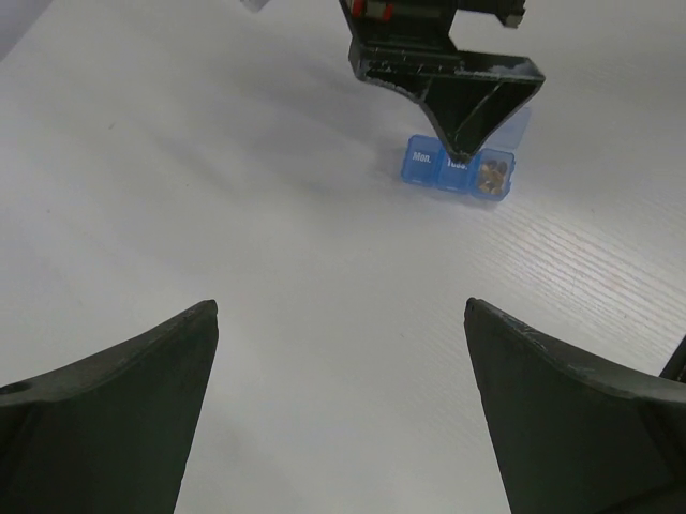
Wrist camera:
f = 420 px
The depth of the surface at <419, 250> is 346 mm.
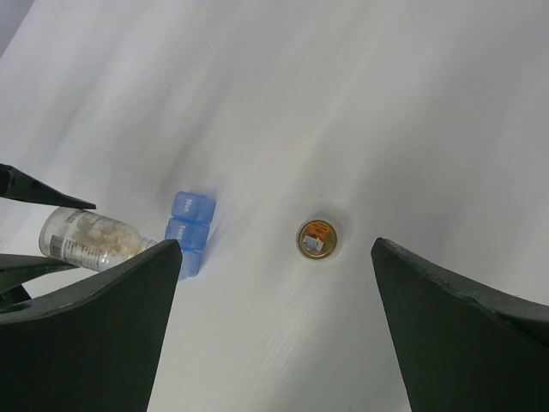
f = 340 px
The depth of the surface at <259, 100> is 368 mm.
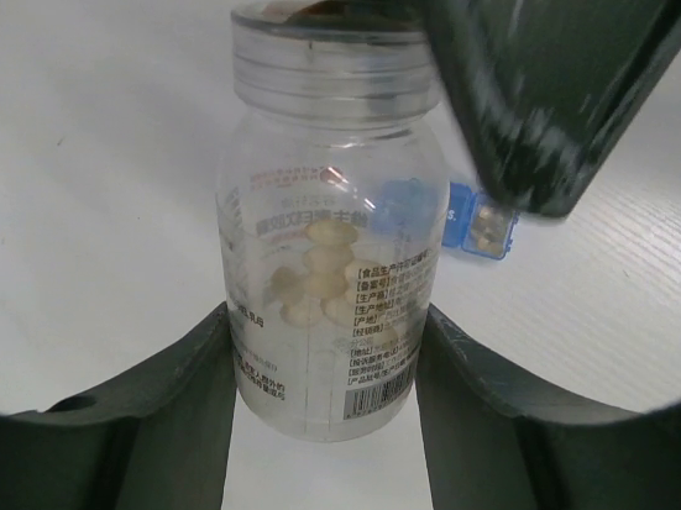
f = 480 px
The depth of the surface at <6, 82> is 449 mm.
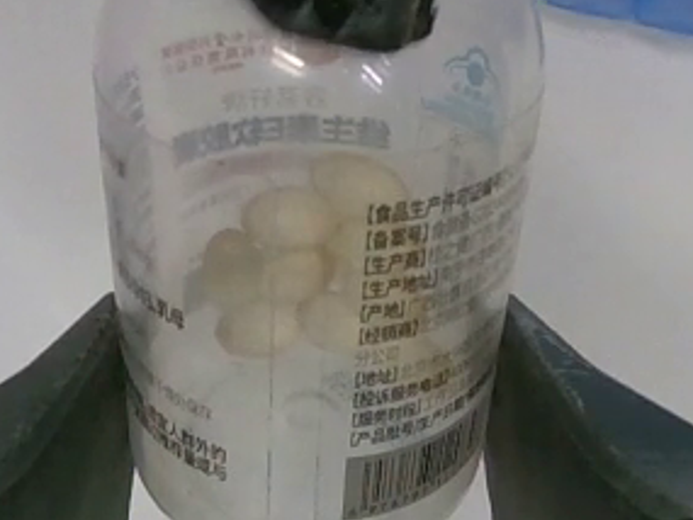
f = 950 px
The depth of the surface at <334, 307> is 102 mm.
